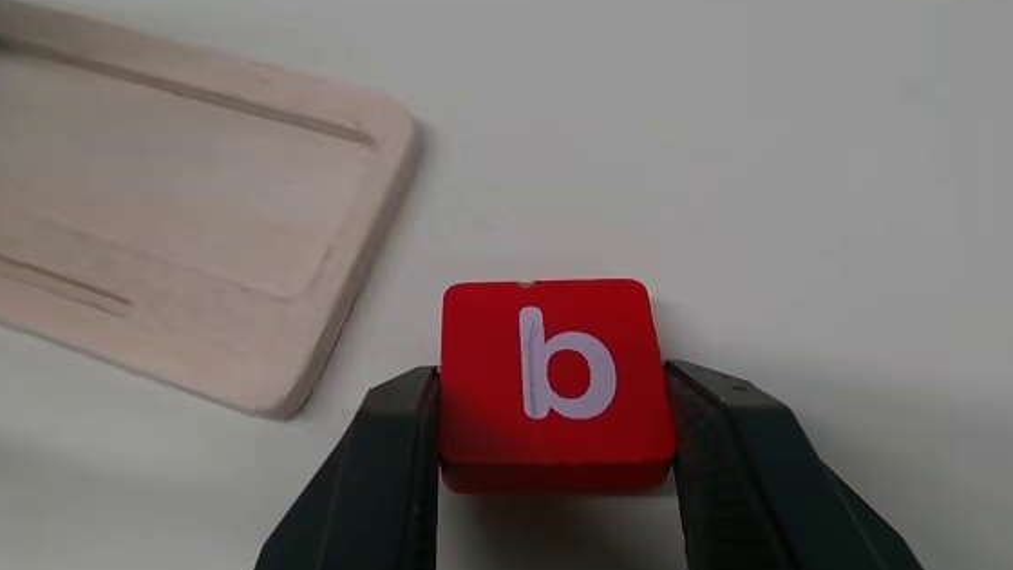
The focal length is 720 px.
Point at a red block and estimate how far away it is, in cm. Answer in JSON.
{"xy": [552, 404], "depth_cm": 9.6}
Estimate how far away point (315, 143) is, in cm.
14.5
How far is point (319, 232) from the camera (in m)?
0.14
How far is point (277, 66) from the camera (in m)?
0.15
